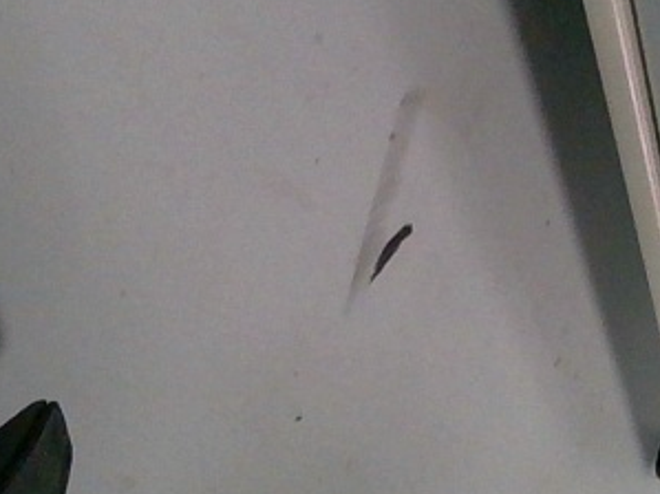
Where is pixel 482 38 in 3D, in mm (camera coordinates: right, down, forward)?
(29, -40, 168)

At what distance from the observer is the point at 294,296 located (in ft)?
0.46

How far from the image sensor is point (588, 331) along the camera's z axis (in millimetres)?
237

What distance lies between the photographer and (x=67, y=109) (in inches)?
4.02

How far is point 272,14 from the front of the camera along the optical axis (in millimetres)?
124

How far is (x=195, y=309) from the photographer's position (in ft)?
0.40

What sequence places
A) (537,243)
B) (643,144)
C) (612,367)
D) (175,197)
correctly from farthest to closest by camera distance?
(612,367)
(537,243)
(643,144)
(175,197)

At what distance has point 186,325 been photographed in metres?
0.12

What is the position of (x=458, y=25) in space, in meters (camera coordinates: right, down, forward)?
(0.024, -0.041, 0.161)

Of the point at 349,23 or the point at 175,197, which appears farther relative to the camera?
the point at 349,23

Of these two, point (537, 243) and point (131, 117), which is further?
point (537, 243)

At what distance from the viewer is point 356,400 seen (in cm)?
15.8

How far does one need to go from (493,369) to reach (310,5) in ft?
0.33

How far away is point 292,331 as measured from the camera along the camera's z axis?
5.54 inches

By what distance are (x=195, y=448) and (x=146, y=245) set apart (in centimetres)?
3.3

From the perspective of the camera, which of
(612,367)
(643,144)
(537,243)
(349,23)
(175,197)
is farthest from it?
(612,367)

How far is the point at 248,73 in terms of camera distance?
12.3cm

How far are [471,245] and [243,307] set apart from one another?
6.4 centimetres

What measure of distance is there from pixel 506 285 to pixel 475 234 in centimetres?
2.0

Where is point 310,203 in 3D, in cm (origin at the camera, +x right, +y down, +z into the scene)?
(-0.3, -0.7, 13.8)

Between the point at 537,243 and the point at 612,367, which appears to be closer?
the point at 537,243

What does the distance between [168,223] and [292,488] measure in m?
0.06
